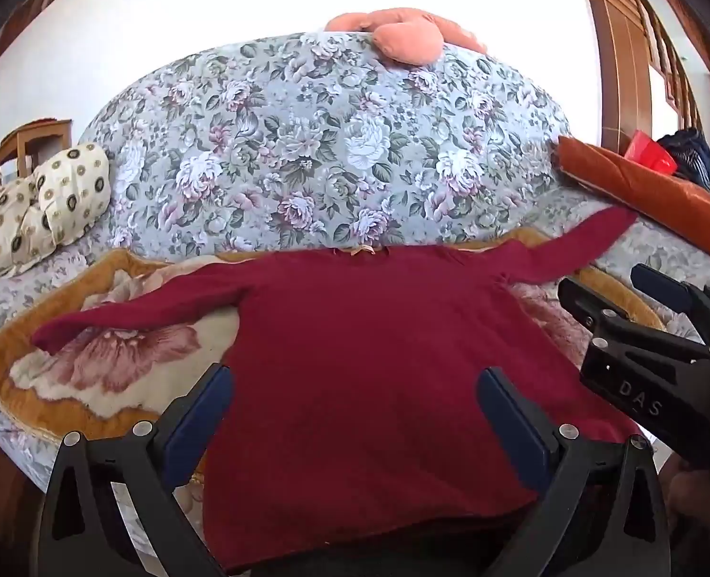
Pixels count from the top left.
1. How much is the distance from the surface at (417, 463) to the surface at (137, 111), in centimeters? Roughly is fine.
96 centimeters
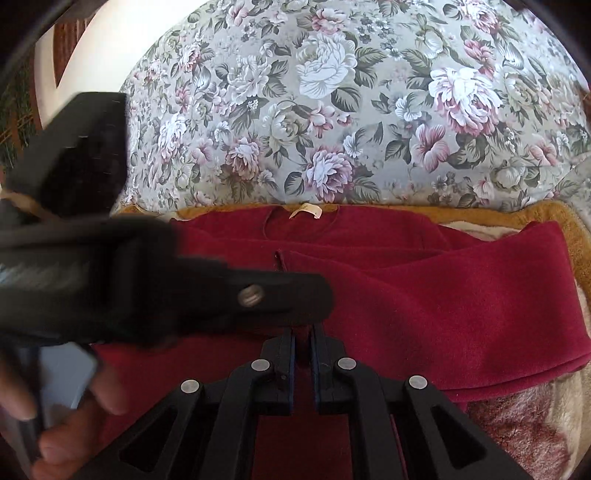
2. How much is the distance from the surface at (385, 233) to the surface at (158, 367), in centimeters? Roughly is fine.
24 centimeters
